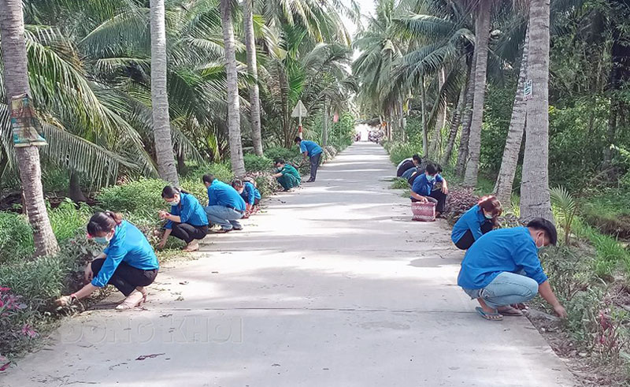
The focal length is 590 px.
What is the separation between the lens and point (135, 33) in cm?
1538

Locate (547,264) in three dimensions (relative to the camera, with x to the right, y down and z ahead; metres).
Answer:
(2.47, 0.75, 6.29)

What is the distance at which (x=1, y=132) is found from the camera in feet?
31.4

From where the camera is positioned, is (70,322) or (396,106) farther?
(396,106)

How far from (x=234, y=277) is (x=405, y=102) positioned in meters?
41.7

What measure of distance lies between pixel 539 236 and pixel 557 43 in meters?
14.1

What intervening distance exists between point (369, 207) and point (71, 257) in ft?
27.8

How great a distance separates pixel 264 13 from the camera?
23.4 meters

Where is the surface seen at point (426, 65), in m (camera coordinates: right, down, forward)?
(3.96, -4.53, 21.03)

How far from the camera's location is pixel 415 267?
7.95 metres

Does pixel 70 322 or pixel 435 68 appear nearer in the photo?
pixel 70 322

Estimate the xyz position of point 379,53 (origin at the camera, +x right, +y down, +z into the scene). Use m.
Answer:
(4.38, -9.57, 40.44)

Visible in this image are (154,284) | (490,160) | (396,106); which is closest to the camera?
(154,284)

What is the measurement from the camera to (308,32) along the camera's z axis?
971 inches

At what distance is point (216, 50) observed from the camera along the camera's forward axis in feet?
66.8

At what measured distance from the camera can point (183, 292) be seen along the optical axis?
678 centimetres

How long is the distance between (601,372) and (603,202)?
11.8 m

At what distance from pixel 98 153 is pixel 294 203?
5.04 metres

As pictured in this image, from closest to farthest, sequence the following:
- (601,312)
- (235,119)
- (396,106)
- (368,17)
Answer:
1. (601,312)
2. (235,119)
3. (368,17)
4. (396,106)

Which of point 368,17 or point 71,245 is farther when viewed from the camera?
point 368,17

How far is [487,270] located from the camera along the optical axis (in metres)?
5.59

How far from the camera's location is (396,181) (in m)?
18.6

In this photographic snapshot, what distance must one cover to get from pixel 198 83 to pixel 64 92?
23.4 ft
